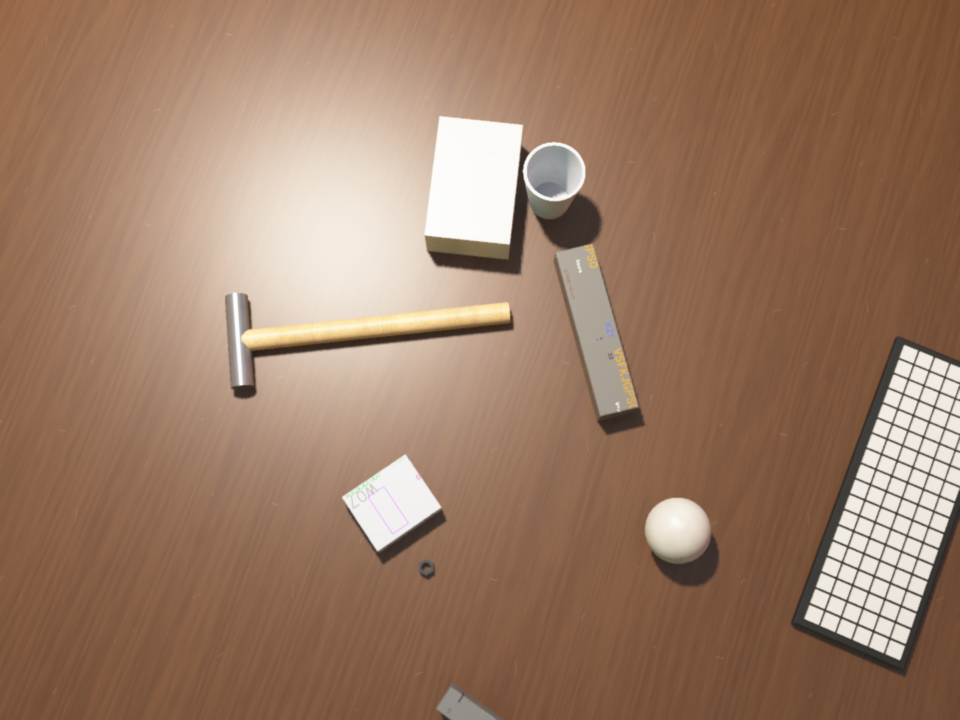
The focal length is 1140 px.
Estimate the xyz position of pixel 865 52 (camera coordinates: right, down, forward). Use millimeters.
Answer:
(482, -385, 1424)

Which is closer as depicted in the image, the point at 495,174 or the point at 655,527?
the point at 655,527

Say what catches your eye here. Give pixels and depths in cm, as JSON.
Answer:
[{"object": "keyboard", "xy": [890, 512], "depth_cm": 128.7}, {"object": "box", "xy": [473, 188], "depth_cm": 132.2}]

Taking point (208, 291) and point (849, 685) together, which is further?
point (208, 291)

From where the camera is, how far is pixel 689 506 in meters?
1.25

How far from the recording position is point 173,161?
54.82 inches

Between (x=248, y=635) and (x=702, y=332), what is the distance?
0.63 meters

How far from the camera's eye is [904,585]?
127.1 centimetres

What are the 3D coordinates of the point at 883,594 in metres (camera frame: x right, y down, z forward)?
(0.449, 0.261, 1.268)

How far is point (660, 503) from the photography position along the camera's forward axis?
1262 millimetres

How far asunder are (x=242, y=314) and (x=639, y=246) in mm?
478

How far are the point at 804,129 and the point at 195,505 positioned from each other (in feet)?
2.82

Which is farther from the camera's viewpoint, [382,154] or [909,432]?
[382,154]

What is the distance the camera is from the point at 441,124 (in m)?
1.34

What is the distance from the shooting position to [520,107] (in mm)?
1408

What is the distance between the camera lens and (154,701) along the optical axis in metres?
1.26

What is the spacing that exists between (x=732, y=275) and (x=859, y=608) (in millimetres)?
408

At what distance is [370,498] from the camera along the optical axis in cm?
128.0
